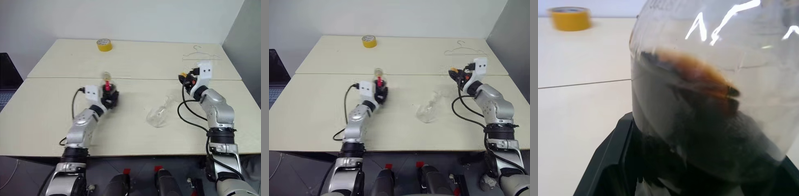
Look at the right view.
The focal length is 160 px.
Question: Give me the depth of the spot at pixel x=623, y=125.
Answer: 0.072 metres

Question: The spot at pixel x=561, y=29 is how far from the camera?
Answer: 0.379 metres

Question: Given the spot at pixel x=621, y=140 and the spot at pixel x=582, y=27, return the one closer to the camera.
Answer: the spot at pixel x=621, y=140

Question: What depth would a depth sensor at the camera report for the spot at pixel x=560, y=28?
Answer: 0.378 metres

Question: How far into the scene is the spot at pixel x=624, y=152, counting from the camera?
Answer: 0.062 metres

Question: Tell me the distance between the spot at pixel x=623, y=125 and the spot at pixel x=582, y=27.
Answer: 0.409 metres

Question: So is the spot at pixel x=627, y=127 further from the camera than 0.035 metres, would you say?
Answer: yep

